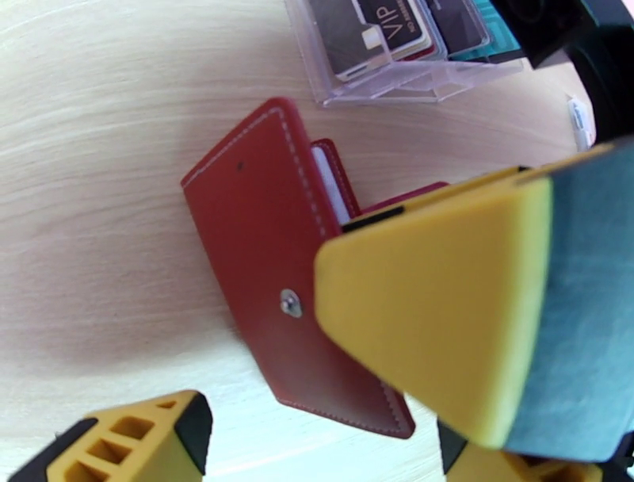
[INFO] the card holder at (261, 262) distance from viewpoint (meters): 0.106
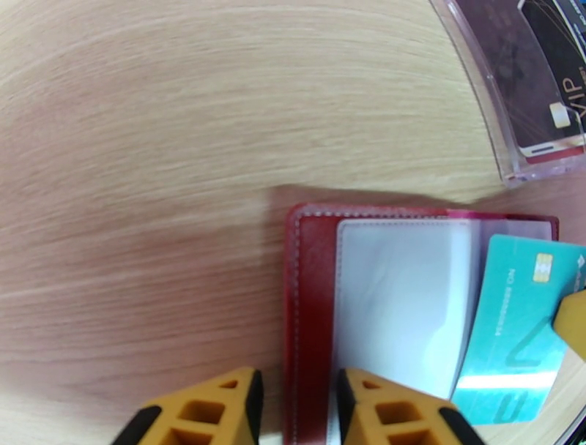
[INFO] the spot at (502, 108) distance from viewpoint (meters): 0.109
